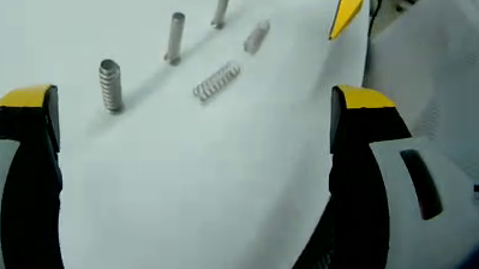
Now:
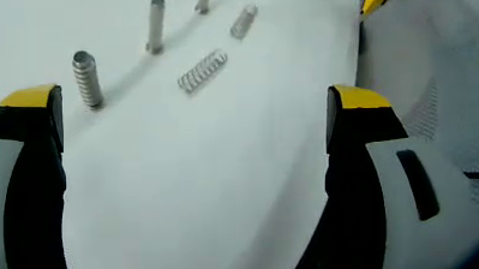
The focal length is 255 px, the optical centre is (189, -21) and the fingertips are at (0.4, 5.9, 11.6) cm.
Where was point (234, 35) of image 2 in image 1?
[247, 49]
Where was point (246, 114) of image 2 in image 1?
[255, 123]
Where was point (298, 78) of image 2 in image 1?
[305, 92]
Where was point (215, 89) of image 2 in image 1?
[227, 99]
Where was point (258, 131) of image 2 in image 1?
[265, 138]
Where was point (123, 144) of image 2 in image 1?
[138, 147]
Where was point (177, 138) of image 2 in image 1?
[189, 143]
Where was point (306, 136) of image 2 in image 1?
[310, 145]
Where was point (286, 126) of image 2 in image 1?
[291, 135]
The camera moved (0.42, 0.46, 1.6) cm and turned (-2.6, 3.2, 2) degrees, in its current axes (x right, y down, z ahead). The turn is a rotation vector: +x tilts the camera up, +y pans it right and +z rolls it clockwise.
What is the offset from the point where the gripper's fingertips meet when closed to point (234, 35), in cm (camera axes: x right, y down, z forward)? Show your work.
In image 1: (247, 49)
Lens distortion: small
With the camera's turn undone = (247, 49) rotated by (2.6, -3.2, -2) degrees = (234, 34)
Shift in y = 34 - 35 = -1 px, too small to triangulate
Depth ≈ 26.5 cm
Right of the camera ≈ 4.8 cm
Down from the camera ≈ 6.0 cm
From the fingertips = (right, down, depth) - fingertips = (4.8, 6.0, 26.5) - (0.4, 5.9, 11.6) = (4.4, 0.1, 14.9) cm
Would closing now pinch that exact spot? no
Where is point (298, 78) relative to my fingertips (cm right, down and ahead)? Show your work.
In image 1: (305, 92)
Lens distortion: too large to triangulate
Depth ≈ 22.1 cm
Right of the camera ≈ 10.6 cm
Down from the camera ≈ 9.7 cm
From the fingertips = (right, down, depth) - fingertips = (10.6, 9.7, 22.1) - (0.4, 5.9, 11.6) = (10.2, 3.8, 10.5) cm
Would closing now pinch that exact spot? no
